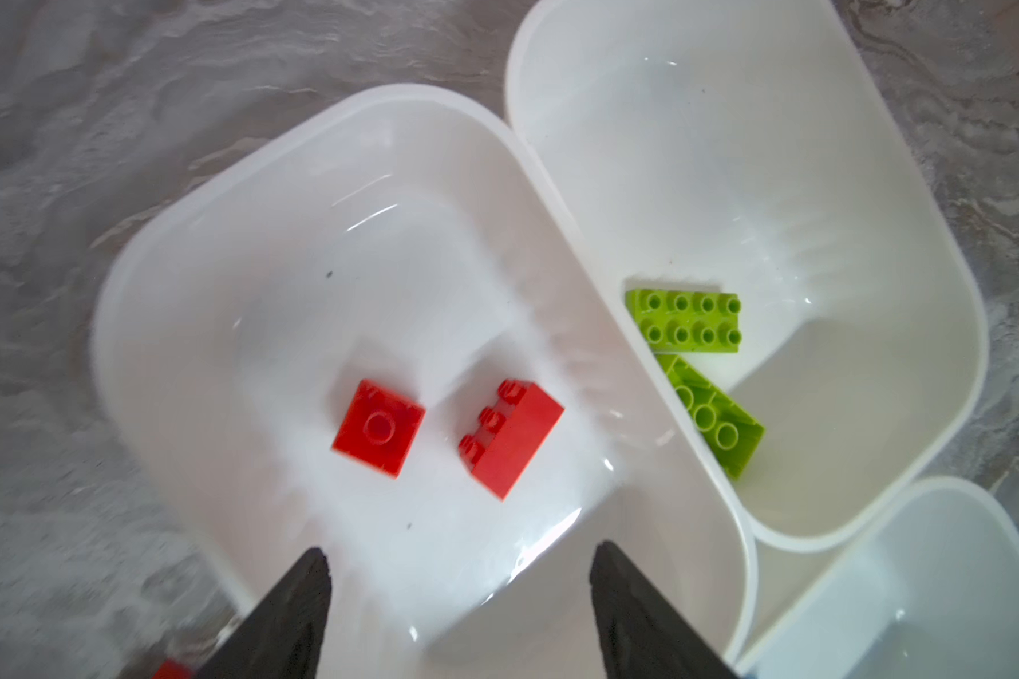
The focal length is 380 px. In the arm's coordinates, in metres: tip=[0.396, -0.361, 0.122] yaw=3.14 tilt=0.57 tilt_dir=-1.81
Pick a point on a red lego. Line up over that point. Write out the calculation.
Red lego: at (518, 422)
Where the gripper would land: (425, 472)
Error right in the image ≈ 0.040 m
Error up in the image ≈ 0.025 m
Image right, in the arm's axes = (cos(yaw), sin(yaw)) = (cos(3.14), sin(3.14)) = (-1.000, 0.002)
Image up, in the arm's axes = (-sin(yaw), cos(yaw)) = (-0.002, -1.000)
Move = error right × image right + error up × image up = 0.040 × (-1.000, 0.002) + 0.025 × (-0.002, -1.000) = (-0.040, -0.025) m
Goal = tip + move = (0.396, -0.361) + (-0.040, -0.025) = (0.356, -0.386) m
Distance to move = √((-0.040)² + (-0.025)²) = 0.047 m
Already lined up (within 0.02 m)? 0.047 ≥ 0.02, so no
